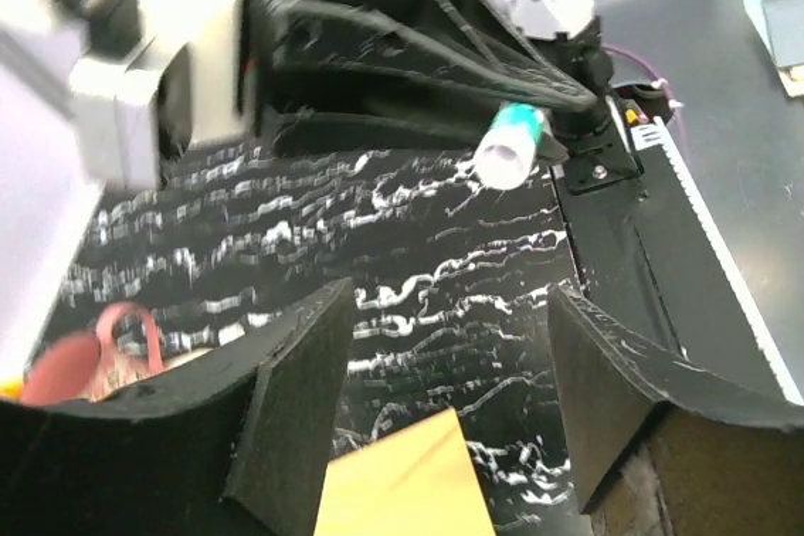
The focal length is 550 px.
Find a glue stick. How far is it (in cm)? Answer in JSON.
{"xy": [505, 153], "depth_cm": 19.3}
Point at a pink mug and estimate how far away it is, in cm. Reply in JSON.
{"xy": [82, 366], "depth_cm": 49.2}
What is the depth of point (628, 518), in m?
0.078
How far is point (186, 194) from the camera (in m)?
0.815
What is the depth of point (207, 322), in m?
0.646
